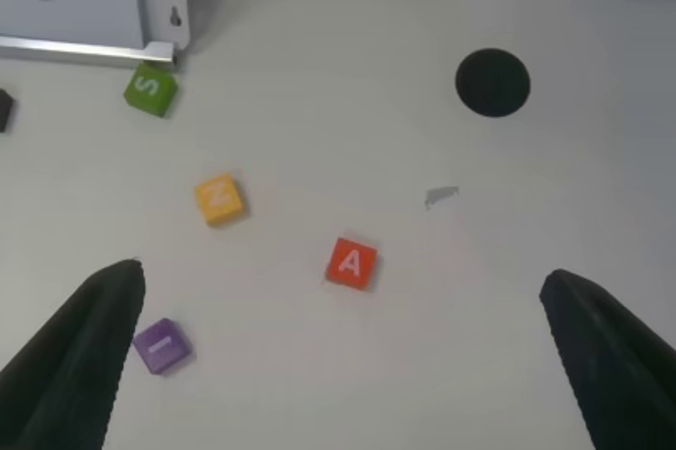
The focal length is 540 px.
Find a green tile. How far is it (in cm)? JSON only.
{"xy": [154, 85], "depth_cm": 40.7}
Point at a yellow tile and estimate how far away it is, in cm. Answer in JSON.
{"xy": [221, 202], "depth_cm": 39.4}
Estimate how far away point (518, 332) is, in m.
0.395
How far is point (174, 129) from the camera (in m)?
0.419
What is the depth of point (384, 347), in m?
0.394
